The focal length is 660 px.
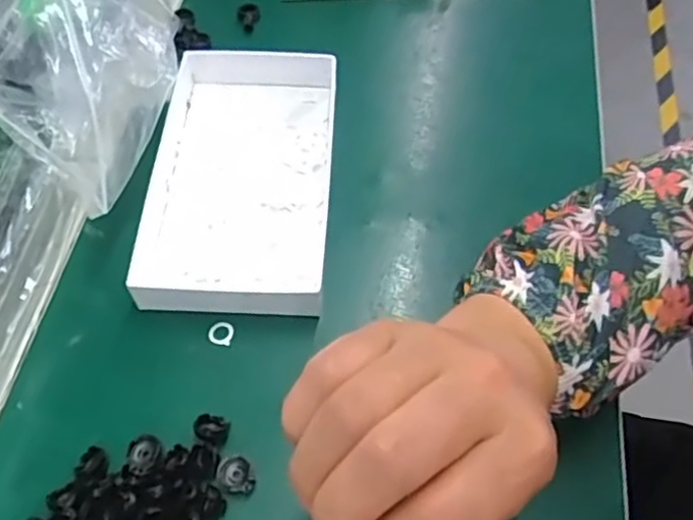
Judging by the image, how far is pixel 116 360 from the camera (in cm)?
34.0

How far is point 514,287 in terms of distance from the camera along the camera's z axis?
0.28 m

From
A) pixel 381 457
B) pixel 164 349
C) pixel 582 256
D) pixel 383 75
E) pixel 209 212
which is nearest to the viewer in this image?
pixel 381 457

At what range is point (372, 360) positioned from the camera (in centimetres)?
19.8

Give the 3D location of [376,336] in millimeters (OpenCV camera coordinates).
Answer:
(9, 24, 208)

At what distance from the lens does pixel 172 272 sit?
363 mm

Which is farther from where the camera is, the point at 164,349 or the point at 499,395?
the point at 164,349

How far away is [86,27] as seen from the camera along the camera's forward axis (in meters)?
0.33

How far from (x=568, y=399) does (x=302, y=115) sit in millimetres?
250

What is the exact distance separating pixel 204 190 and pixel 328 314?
0.365 ft

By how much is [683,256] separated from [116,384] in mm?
277

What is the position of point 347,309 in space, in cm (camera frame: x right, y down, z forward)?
(0.0, 2.7, 35.9)

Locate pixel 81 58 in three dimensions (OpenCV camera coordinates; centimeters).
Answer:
(-13.2, -10.0, 33.0)

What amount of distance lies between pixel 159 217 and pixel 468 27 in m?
0.26

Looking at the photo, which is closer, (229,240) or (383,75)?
(229,240)

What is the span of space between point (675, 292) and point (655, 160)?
7.9 cm

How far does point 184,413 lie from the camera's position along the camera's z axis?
32.6cm

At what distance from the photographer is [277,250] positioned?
0.37 metres

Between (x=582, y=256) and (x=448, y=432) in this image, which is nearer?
(x=448, y=432)

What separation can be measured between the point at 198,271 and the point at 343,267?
0.08 meters

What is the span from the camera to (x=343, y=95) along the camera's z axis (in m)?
0.45

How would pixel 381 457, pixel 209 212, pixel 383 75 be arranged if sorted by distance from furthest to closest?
pixel 383 75, pixel 209 212, pixel 381 457

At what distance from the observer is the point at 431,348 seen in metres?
0.20
